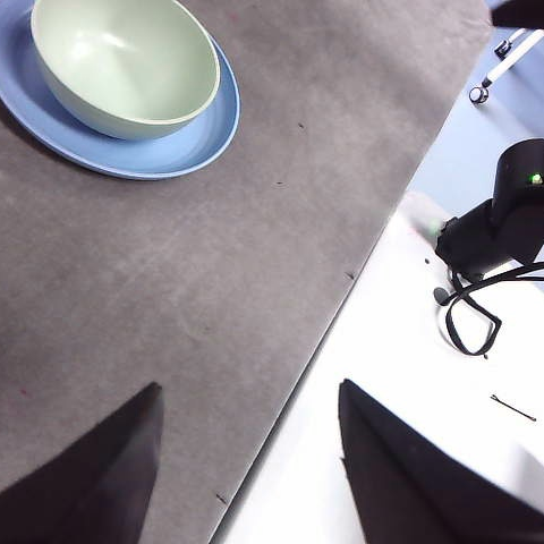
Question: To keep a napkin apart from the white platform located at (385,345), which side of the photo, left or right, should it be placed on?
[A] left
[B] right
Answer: A

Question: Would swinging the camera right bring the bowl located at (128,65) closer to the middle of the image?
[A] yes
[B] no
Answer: B

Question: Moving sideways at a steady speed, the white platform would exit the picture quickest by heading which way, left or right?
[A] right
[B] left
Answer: A

